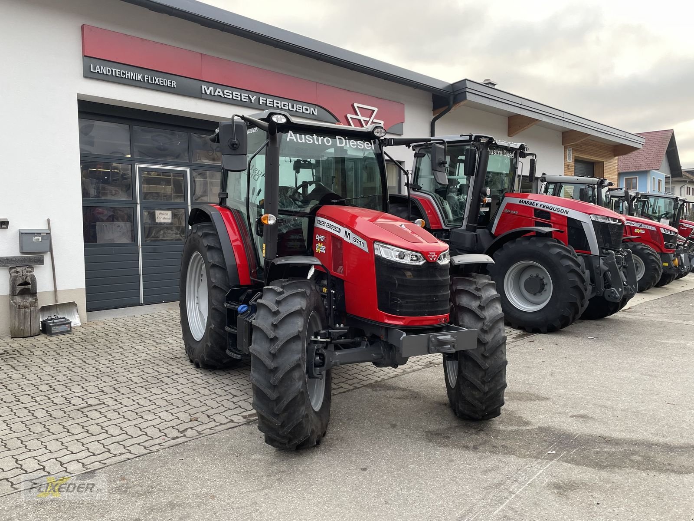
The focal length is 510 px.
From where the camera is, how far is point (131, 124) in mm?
7742

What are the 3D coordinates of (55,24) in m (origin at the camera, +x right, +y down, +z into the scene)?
(-3.76, -3.04, 6.57)

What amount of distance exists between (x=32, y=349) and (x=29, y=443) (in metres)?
2.73

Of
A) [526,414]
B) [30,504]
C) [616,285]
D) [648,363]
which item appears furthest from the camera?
[616,285]

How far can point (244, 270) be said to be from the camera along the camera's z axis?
4523mm

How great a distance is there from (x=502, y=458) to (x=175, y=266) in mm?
6484

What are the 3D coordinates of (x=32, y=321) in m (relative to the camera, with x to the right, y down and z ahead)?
(-3.93, 0.77, 6.36)

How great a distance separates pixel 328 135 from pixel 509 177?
4714 mm

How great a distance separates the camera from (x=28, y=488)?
295 centimetres

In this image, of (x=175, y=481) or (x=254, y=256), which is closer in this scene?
(x=175, y=481)

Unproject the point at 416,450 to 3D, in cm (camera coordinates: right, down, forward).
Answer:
(47, 128, 344)

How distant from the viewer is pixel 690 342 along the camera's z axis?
22.0ft

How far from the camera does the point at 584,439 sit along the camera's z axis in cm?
364

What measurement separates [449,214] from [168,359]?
4.55 metres

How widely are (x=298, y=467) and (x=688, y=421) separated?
3.10 m

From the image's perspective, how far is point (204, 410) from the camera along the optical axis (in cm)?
412

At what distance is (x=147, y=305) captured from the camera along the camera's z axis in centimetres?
812

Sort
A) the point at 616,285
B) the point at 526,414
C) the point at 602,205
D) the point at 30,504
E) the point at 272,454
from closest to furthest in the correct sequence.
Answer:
1. the point at 30,504
2. the point at 272,454
3. the point at 526,414
4. the point at 616,285
5. the point at 602,205

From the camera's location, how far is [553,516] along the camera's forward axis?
2.67 m

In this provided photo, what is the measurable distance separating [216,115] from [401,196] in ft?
11.5

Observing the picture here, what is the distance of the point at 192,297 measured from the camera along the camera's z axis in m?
5.47

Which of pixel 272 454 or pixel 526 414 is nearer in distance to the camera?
pixel 272 454

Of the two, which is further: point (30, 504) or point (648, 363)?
point (648, 363)
